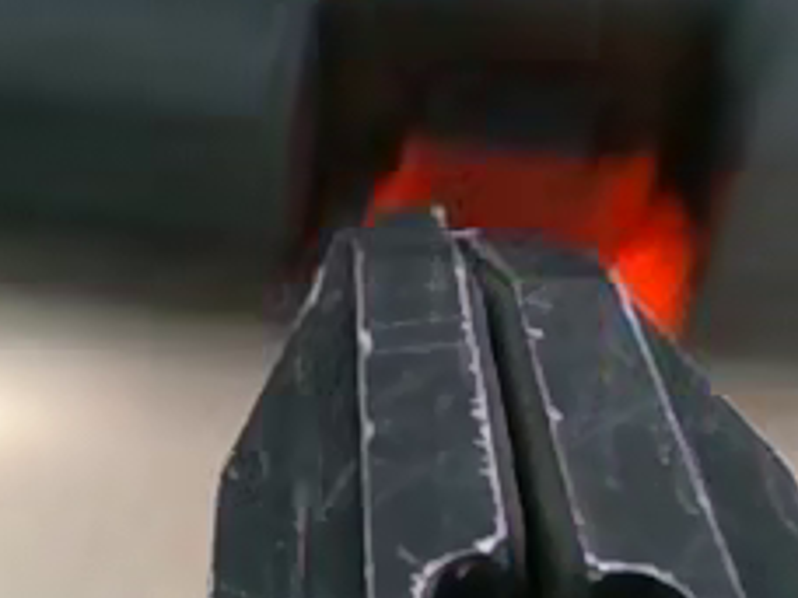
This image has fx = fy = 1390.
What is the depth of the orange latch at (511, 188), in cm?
13.1
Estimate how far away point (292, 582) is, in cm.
6.2
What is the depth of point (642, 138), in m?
0.125
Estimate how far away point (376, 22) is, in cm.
12.0
